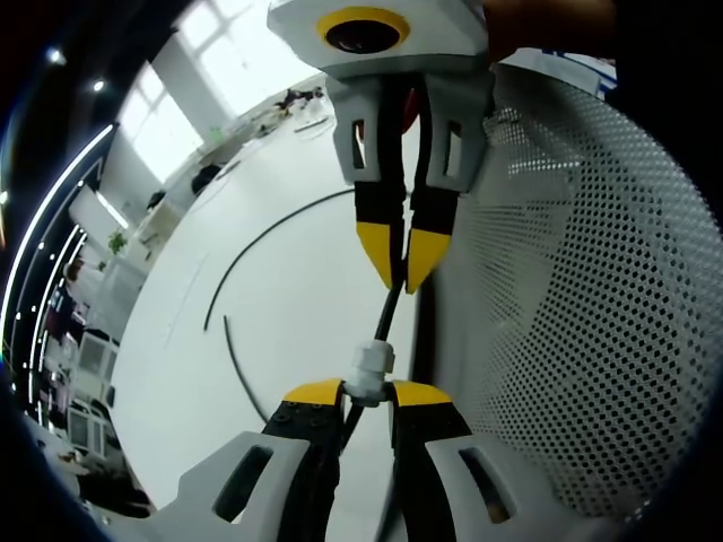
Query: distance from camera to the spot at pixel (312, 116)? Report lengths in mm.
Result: 1015
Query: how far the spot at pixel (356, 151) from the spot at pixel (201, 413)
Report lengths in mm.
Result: 436
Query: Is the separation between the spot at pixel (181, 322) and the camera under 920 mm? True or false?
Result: True
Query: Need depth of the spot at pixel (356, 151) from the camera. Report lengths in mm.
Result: 111
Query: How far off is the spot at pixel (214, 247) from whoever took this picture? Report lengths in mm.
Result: 562
